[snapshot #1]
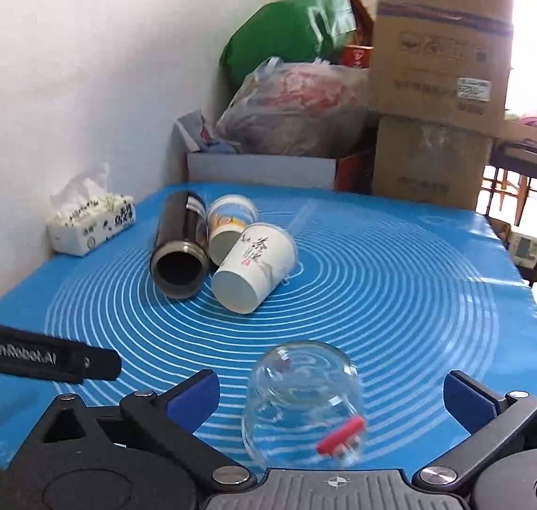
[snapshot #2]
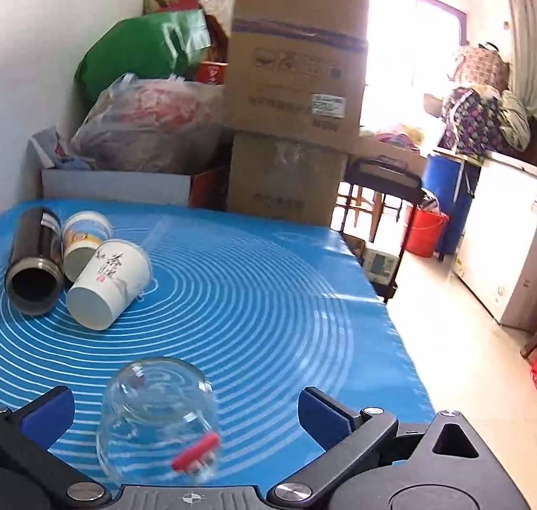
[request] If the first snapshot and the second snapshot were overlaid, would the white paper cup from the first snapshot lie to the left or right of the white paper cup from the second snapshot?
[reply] Right
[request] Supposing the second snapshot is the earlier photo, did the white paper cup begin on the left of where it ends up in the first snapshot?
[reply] Yes
